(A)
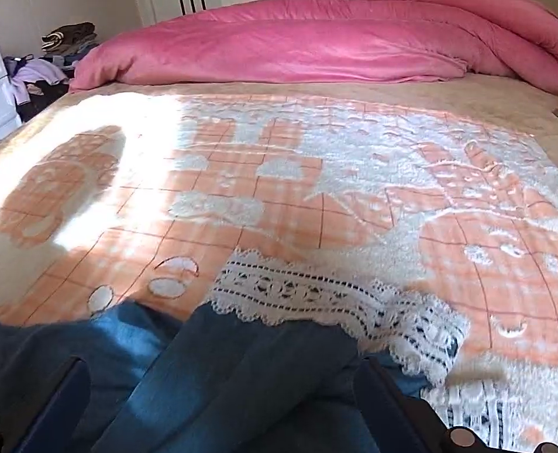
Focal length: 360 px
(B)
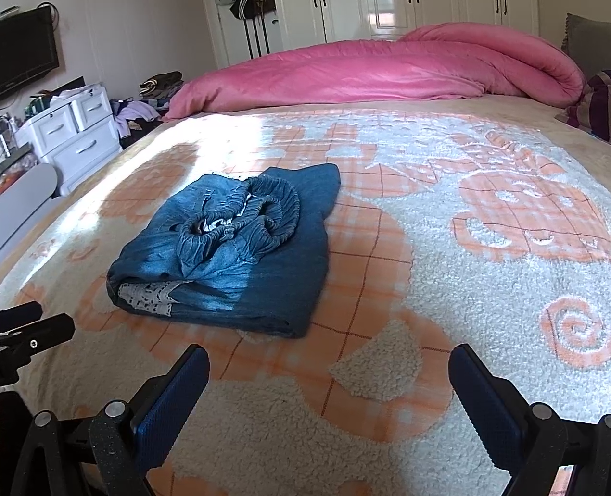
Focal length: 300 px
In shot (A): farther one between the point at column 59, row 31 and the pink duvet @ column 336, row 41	the point at column 59, row 31
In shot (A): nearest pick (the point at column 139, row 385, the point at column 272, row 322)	the point at column 139, row 385
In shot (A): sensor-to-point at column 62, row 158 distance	53.1 cm
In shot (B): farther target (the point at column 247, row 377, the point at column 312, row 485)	the point at column 247, row 377
